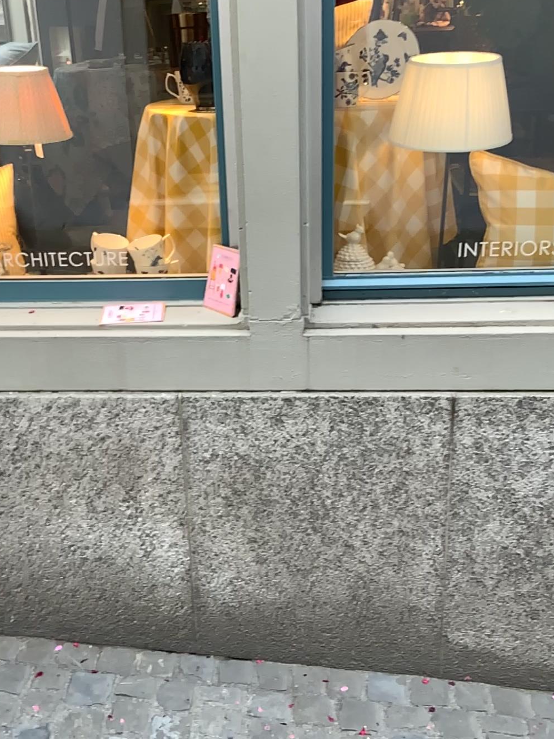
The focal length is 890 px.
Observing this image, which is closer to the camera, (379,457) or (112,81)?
(379,457)

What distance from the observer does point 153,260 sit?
234 centimetres

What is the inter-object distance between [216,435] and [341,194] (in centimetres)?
71

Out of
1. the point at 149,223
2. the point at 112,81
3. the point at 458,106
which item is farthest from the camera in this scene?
the point at 112,81

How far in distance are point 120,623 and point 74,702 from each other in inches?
9.7

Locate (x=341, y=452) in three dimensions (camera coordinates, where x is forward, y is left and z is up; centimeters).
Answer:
(206, -15, -19)

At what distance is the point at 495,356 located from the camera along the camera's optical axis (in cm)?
197

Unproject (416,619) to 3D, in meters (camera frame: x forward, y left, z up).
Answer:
(2.21, -0.35, -0.62)

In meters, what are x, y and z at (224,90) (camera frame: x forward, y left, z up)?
(1.81, 0.11, 0.57)

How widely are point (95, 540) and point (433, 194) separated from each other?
1277 millimetres

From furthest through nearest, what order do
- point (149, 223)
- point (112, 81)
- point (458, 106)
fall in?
point (112, 81)
point (149, 223)
point (458, 106)

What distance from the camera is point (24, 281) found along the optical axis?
7.25 ft

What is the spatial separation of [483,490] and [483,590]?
27 cm

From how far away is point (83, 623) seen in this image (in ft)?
7.44

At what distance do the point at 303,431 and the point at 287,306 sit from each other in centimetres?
29

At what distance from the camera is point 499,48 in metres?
2.99

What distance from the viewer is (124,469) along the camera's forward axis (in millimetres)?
2106

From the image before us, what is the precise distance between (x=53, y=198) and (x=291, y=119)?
6.86 ft

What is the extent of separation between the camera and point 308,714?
210 centimetres

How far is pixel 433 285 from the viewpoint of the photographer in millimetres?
2065

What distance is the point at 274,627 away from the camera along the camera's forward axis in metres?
2.24

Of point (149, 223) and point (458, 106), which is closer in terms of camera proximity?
point (458, 106)
